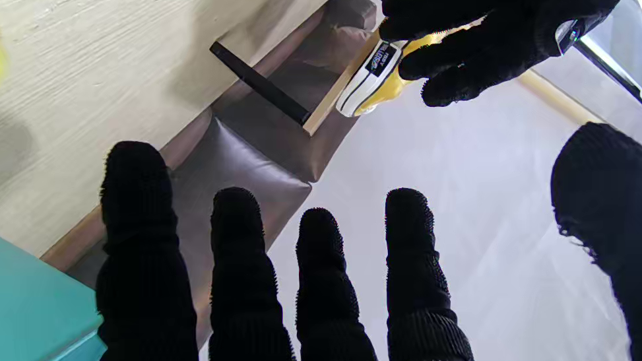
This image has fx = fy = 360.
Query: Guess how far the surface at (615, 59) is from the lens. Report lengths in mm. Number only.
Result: 962
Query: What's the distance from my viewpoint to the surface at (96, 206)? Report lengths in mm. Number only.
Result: 488
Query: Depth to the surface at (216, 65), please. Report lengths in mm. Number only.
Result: 516
